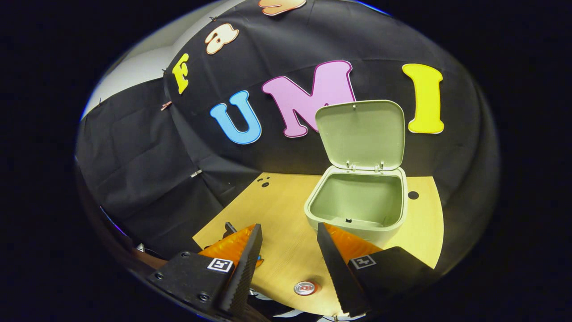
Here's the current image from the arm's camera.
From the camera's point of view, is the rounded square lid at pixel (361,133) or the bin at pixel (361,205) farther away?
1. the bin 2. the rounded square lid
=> 1
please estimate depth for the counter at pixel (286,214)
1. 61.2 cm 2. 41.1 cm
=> 1
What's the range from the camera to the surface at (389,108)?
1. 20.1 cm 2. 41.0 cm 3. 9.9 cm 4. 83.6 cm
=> 1
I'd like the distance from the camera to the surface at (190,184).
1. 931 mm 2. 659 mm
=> 1
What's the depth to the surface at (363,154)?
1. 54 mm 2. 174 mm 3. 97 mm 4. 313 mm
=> 4
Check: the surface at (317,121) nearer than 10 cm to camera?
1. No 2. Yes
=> 1
